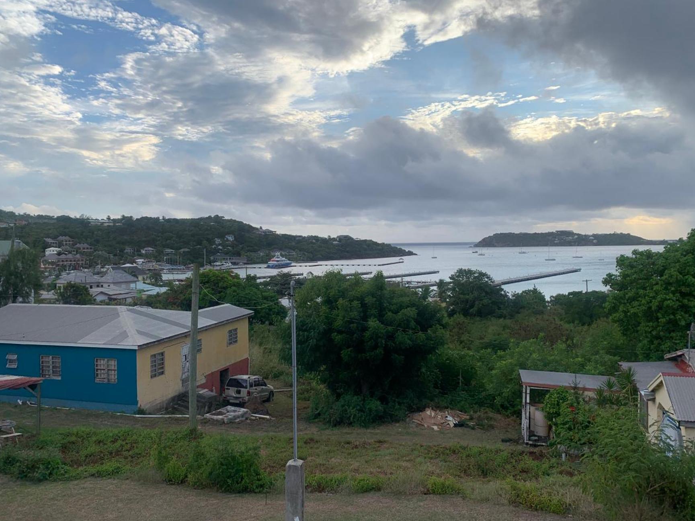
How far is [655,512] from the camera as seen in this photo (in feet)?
22.7

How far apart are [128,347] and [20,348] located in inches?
183

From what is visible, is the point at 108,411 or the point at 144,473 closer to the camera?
the point at 144,473

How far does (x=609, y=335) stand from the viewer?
26.0m

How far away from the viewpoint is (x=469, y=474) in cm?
1225

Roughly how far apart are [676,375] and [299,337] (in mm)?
12310

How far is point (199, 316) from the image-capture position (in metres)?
24.0

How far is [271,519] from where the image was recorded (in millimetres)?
7881

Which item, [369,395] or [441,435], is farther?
[369,395]

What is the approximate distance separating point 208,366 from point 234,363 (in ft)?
8.28

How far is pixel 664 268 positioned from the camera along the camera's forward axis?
21.2m

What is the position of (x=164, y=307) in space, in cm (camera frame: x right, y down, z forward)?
(-1276, 327, 3821)

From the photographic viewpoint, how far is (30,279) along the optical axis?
30318 millimetres

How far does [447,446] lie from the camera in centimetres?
1504

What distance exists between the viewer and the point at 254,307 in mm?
37003

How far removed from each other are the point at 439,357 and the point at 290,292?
17.1m

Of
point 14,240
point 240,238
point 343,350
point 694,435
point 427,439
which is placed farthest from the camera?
point 240,238

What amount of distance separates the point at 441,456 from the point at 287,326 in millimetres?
8790

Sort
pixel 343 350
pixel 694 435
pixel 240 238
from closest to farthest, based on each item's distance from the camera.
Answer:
pixel 694 435
pixel 343 350
pixel 240 238

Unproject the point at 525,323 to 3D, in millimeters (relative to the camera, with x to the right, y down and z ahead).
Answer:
(11637, 4133, 36645)

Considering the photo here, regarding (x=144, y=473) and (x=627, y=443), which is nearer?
(x=627, y=443)

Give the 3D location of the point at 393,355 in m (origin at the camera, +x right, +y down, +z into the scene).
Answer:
(1.69, 3.52, 20.40)

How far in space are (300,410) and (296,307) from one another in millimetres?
4114
